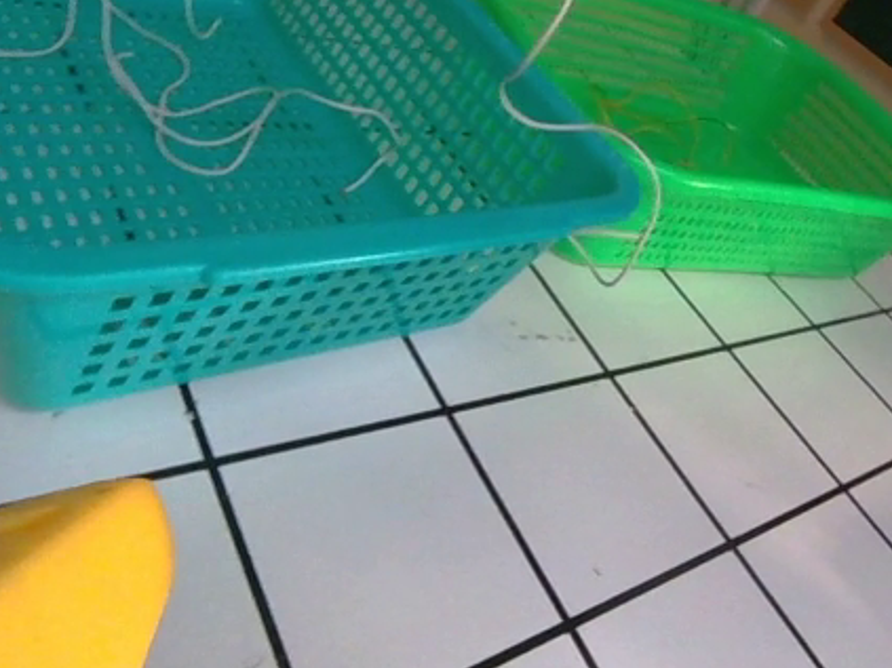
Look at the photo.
### Figure out whether the teal basket at [129, 274] lies left or right of the hand.
Left

### Quick check: fingertips to the teal basket at [129, 274], along the approach axis, how far, in m?
0.107 metres

